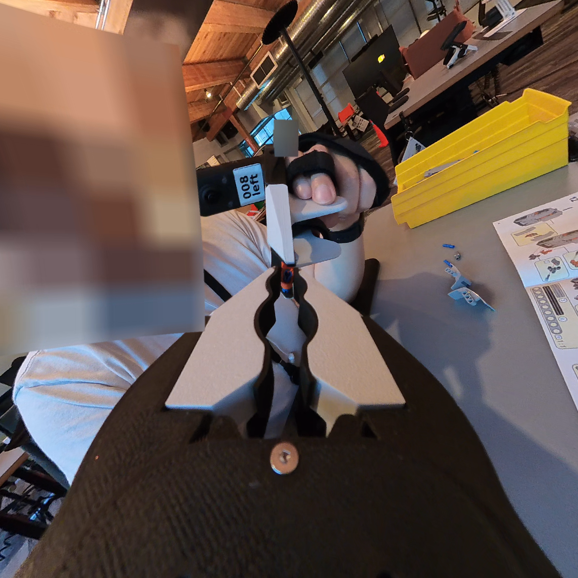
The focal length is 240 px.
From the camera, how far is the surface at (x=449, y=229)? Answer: about 50.0 cm
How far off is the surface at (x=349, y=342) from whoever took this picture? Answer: about 8.3 cm
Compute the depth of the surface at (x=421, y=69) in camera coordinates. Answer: about 214.2 cm
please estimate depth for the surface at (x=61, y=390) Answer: about 28.1 cm
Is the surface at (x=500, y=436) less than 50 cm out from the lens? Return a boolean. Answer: true
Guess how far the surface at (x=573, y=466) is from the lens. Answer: about 19.0 cm
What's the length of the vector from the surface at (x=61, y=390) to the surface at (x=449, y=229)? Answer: about 67.7 cm
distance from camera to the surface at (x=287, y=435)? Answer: about 35.6 cm
